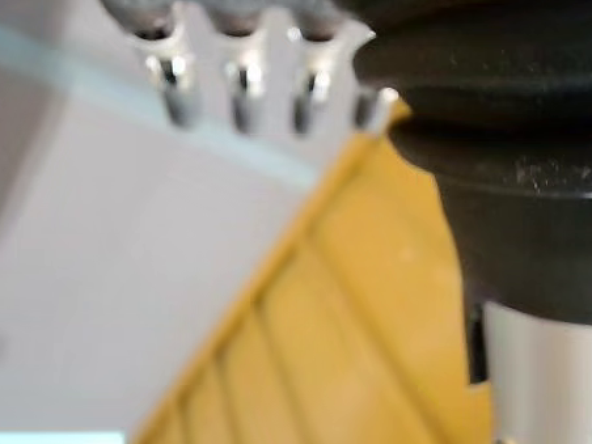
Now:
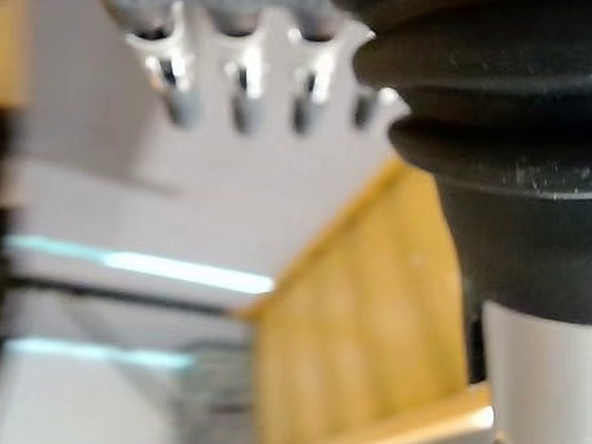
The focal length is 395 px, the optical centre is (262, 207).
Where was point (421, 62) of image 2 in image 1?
on the gripper
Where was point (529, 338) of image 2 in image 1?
on the gripper
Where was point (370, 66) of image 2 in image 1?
on the gripper
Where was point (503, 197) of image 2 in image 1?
on the gripper
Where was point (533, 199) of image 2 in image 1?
on the gripper
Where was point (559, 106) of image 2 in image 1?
on the gripper
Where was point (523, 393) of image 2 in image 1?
on the gripper
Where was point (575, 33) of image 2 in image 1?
on the gripper
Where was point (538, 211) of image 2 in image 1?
on the gripper
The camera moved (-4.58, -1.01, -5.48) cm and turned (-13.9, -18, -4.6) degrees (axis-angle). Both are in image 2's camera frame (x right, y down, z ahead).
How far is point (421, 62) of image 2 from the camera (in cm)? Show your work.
Same point in image 1: it moves with the camera, so can't triangulate
Estimated depth ≈ 6.1 cm
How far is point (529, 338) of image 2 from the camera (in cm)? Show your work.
Same point in image 1: it moves with the camera, so can't triangulate
Estimated depth ≈ 7.4 cm
